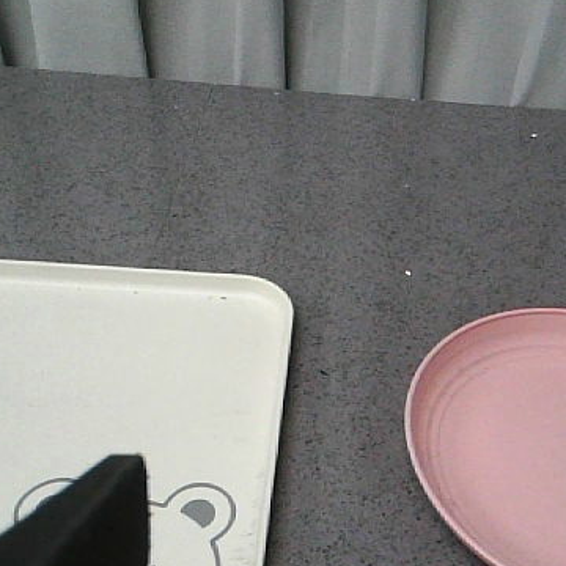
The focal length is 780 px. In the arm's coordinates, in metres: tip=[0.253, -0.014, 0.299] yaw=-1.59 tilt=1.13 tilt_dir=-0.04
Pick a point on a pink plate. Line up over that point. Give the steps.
Pink plate: pixel (529, 398)
Going straight down, the gripper lands: below the image
Offset right in the image: about 0.109 m
Offset up in the image: about 0.219 m
Image right, in the arm's axes = (cos(yaw), sin(yaw)) = (cos(-1.59), sin(-1.59)) = (-0.019, -1.000)
Image up, in the arm's axes = (-sin(yaw), cos(yaw)) = (1.000, -0.019)
Move = offset right * image right + offset up * image up = 0.109 * (-0.019, -1.000) + 0.219 * (1.000, -0.019) = (0.217, -0.113) m
New position = tip + move = (0.253, -0.014) + (0.217, -0.113) = (0.470, -0.127) m
Length of the move = sqrt(0.217^2 + (-0.113)^2) = 0.245 m
Already lined up (within 0.02 m)? 0.245 >= 0.02, so no
